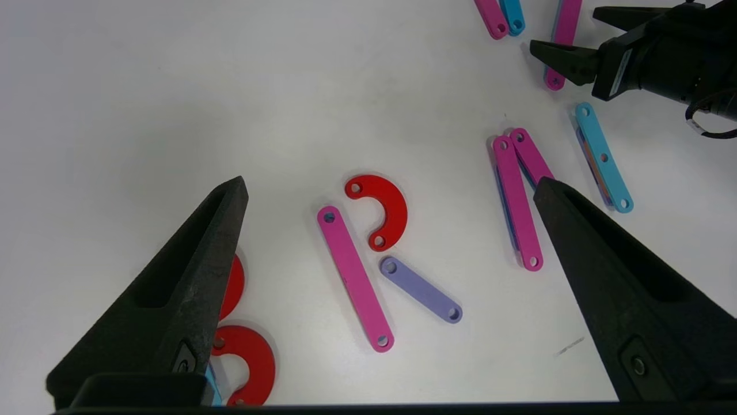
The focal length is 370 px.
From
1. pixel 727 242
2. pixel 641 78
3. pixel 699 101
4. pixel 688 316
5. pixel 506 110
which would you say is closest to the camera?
pixel 688 316

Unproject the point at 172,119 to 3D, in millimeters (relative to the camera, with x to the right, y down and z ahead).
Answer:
(-159, -70, 305)

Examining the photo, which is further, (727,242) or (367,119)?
(727,242)

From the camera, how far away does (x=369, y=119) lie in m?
0.338

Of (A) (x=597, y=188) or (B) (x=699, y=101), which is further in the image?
(A) (x=597, y=188)

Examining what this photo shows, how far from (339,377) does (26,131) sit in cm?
31.4

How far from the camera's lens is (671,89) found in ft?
0.971

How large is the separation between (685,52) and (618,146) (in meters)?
0.124

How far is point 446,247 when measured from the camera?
1.116ft

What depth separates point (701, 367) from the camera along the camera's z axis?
0.212 ft

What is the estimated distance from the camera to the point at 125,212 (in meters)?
0.290

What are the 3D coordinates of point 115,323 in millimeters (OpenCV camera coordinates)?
(-48, 23, 71)

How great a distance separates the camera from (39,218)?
27.9cm

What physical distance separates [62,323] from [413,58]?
363 millimetres

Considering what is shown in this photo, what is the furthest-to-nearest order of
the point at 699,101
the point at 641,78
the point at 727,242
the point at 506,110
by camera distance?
the point at 727,242 > the point at 506,110 > the point at 641,78 > the point at 699,101

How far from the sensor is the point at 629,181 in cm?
38.8

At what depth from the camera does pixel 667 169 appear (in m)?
0.399

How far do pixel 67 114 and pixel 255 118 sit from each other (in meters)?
0.143

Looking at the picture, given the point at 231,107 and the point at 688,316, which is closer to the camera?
the point at 688,316

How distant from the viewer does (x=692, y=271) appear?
39.2 centimetres

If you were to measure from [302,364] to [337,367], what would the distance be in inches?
1.14

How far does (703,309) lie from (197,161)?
315 mm

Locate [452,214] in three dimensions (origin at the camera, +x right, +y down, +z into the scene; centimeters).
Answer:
(8.1, 0.9, 34.4)
